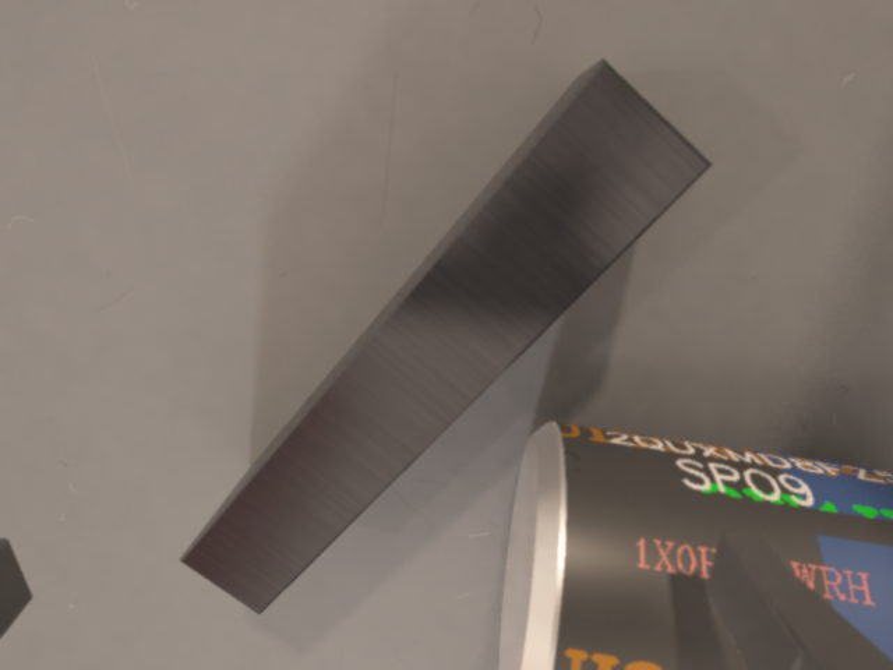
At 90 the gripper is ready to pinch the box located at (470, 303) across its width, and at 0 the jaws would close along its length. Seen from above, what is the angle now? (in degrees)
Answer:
51°
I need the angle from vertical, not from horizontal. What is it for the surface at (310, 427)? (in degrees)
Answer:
90°
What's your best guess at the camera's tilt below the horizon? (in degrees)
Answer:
68°
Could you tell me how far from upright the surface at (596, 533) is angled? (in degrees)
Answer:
33°
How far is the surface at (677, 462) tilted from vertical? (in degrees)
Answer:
1°
